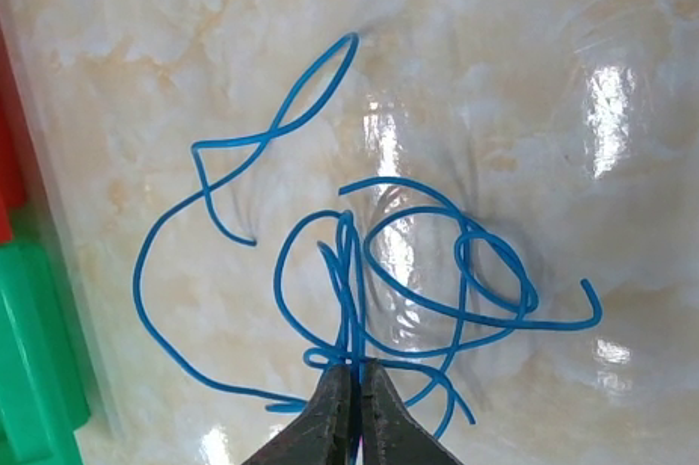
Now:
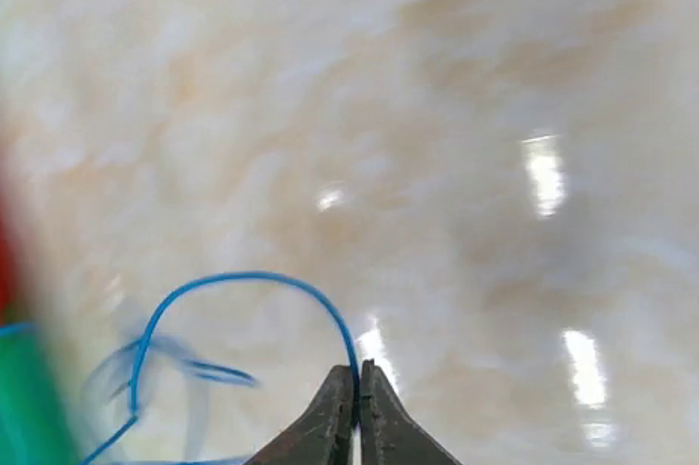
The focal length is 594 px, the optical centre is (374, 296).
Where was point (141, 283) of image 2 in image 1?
[172, 203]
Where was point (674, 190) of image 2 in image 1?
out of view
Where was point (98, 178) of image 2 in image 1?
[132, 73]
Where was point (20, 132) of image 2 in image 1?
[45, 4]
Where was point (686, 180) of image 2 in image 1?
out of view
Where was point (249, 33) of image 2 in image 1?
out of view
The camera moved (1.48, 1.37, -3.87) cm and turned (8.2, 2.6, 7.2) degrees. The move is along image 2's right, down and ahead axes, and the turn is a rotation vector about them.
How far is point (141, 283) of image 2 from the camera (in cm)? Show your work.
Match in image 1: (172, 203)
Lens distortion: small
Corrected for the turn = (172, 203) rotated by (-8.2, -2.6, -7.2) degrees = (139, 316)
Disparity in y = 316 - 283 = 33 px
Pixels from centre = 316 - 296 = 20 px
Depth = (focal length * move down - pixels from centre * move ahead) / disparity = (594 * 1.37 - 20 * (-3.87)) / 33 = (813.78 - (-77.4)) / 33 = 891.18 / 33 = 27.0 cm
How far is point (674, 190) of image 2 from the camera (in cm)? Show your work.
Match in image 1: out of view, so can't triangulate
Depth ≈ 16.2 cm
